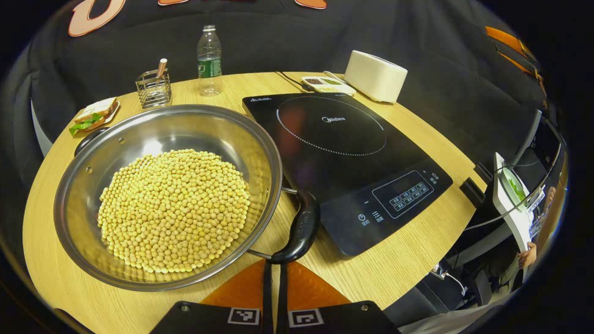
farther from camera: the white toaster at (375, 75) than the spot at (352, 272)? Answer yes or no.
=> Yes.
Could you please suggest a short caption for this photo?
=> Cooking setup on a wooden table
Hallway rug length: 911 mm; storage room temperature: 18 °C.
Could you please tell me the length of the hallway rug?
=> The hallway rug is 911 mm long.
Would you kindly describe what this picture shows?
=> A gripper's view of a wooden table shows a metal pan of yellowish, bean-like pieces beside a black cooktop, with a sandwich, a wire holder, a bottle and a white toaster nearby.
The wooden table at (384, 262) is how far from the camera (cm)?
=> 19.8
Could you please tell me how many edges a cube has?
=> Twelve edges
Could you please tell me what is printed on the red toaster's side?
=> The toaster is white, not red.
